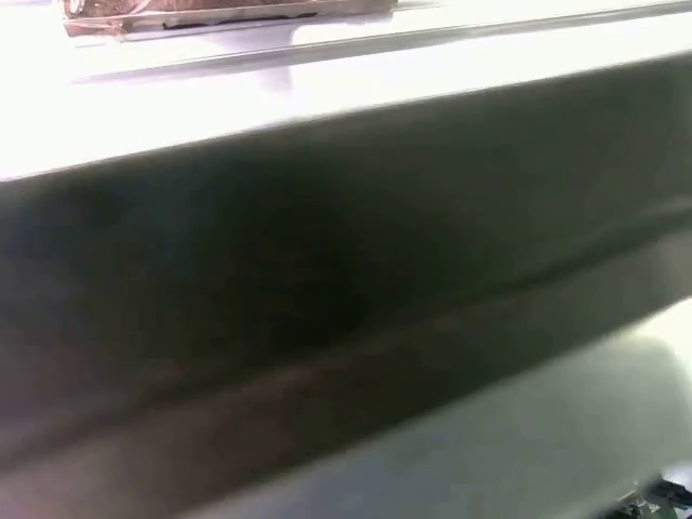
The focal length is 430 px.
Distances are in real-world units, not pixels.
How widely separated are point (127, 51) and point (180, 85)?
0.026 metres

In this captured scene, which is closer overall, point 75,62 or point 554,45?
point 75,62

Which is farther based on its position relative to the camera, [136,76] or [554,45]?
[554,45]

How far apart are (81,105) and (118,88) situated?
17mm

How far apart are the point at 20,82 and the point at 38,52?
15mm

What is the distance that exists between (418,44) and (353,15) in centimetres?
3.8

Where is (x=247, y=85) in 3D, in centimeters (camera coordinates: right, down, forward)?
(-4.7, -8.5, 20.2)

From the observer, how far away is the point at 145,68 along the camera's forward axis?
0.188m

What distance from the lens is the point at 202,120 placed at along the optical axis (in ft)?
0.635

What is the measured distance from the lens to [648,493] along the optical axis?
194mm

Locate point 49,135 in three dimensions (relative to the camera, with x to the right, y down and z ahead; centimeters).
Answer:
(-12.3, -5.4, 17.5)

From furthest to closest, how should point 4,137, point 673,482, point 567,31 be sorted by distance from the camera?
point 567,31
point 673,482
point 4,137

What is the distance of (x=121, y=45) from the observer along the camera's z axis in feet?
0.616

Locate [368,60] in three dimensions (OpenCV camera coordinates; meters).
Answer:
(0.011, -0.106, 0.220)

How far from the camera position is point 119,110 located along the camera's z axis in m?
0.184

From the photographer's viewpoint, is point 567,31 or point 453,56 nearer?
point 453,56

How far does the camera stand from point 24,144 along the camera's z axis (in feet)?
0.567

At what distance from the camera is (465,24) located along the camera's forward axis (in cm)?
23.9

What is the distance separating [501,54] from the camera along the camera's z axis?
243 mm

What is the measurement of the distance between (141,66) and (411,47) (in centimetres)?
13.5

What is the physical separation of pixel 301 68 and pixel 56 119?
110 mm

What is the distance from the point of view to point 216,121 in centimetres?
19.6

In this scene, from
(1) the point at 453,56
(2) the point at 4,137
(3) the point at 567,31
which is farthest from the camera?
(3) the point at 567,31
